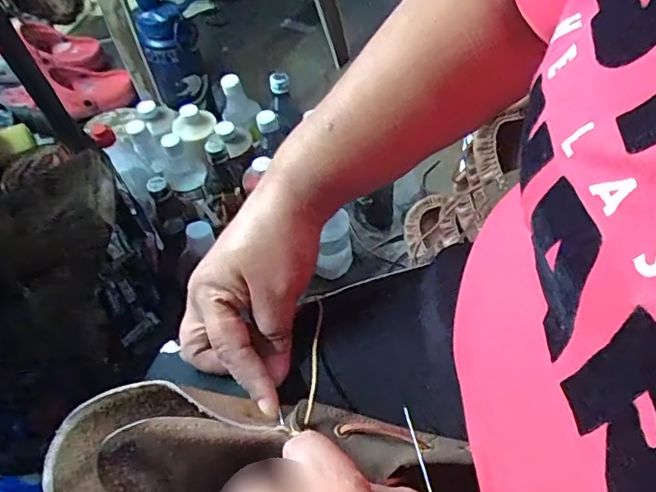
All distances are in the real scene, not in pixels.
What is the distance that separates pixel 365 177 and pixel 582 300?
0.187 metres

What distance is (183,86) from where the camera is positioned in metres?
0.970

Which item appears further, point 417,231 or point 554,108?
point 417,231

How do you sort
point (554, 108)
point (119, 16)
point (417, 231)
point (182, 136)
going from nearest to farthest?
point (554, 108) → point (417, 231) → point (182, 136) → point (119, 16)

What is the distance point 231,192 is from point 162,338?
0.243 metres

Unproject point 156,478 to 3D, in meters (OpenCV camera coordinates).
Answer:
(-0.089, 0.122, 0.287)

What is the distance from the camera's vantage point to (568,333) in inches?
7.02

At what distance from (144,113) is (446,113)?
739 millimetres

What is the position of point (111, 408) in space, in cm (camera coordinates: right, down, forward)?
(-11.7, 8.8, 30.3)

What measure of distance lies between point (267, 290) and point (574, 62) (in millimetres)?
191

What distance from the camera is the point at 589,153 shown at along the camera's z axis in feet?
0.552

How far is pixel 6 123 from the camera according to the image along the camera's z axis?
0.746 meters

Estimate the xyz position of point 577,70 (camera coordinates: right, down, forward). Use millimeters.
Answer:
(87, -61, 187)

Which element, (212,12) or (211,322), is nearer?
(211,322)

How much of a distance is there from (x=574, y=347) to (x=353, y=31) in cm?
124.7

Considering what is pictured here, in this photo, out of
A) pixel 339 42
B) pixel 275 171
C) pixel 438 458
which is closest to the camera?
pixel 438 458

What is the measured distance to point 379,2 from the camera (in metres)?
1.475

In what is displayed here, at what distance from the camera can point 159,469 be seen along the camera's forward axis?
0.935 ft

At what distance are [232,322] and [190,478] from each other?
85mm

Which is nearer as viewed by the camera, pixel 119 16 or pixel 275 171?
pixel 275 171

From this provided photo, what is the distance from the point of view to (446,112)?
0.329 metres

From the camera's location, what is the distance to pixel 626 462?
0.146m

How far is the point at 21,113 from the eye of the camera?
743mm
